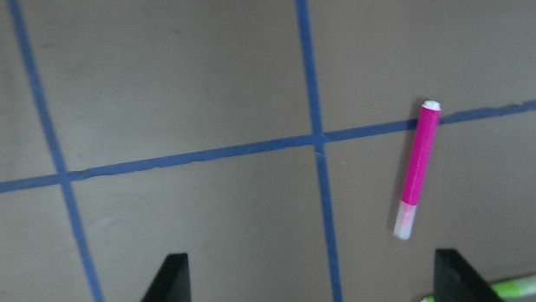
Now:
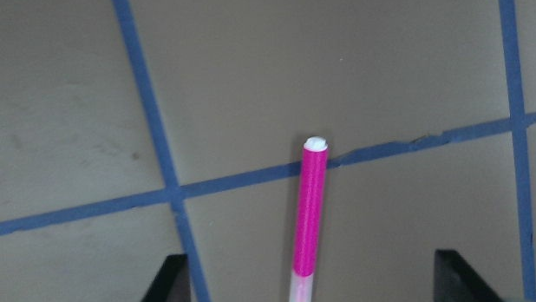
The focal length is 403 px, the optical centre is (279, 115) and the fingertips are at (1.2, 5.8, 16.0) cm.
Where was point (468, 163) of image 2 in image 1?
out of view
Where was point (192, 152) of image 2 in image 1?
[336, 108]
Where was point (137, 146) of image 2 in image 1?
[296, 101]
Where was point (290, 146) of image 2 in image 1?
[410, 106]
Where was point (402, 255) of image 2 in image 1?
[484, 196]
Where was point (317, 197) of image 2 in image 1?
[428, 145]
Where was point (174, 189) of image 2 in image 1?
[318, 135]
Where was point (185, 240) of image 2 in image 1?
[321, 175]
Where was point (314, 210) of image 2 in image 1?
[425, 155]
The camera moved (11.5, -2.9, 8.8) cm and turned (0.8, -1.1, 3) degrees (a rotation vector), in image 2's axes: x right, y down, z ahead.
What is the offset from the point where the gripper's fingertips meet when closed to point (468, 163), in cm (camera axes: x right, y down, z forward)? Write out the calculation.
Same point in image 1: out of view, so can't triangulate
Depth by eye ≈ 27.1 cm
Right of the camera = (x - centre x) * depth / focal length = (468 - 279) * 27.1 / 403 = 12.7 cm
Down from the camera = (y - centre y) * depth / focal length = (163 - 115) * 27.1 / 403 = 3.2 cm
Offset = (right, down, depth) - fingertips = (12.7, 3.2, 27.1) - (1.2, 5.8, 16.0) = (11.5, -2.6, 11.1) cm
Between the fingers? no
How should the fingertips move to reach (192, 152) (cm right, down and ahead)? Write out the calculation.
Same point in image 1: (336, 108)
Lens distortion: small
Without the rotation = (336, 108) rotated by (-0.8, 1.1, -3) degrees = (344, 110)
Parallax in x = 344 - 192 = 152 px
Pixels from centre = 344 - 279 = 65 px
Depth = (focal length * move right - pixels from centre * move ahead) / parallax = (403 * 11.5 - 65 * 8.8) / 152 = (4634.5 - 572) / 152 = 4062.5 / 152 = 26.7 cm
Right of the camera = (x - centre x) * depth / focal length = (192 - 279) * 26.7 / 403 = -5.8 cm
Down from the camera = (y - centre y) * depth / focal length = (152 - 115) * 26.7 / 403 = 2.5 cm
Offset = (right, down, depth) - fingertips = (-5.8, 2.5, 26.7) - (1.2, 5.8, 16.0) = (-7.0, -3.3, 10.7) cm
Between the fingers? no
